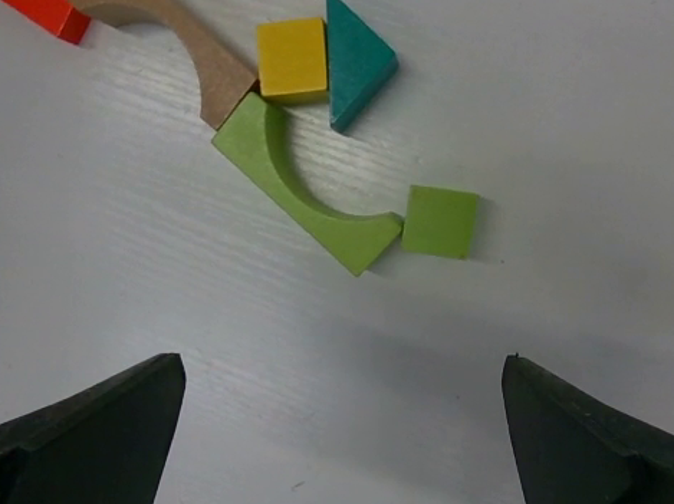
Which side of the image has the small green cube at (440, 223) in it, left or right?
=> right
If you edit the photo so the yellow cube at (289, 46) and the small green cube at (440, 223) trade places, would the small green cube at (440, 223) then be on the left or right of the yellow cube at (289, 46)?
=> left
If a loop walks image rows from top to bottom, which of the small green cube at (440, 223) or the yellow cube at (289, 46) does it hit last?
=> the small green cube
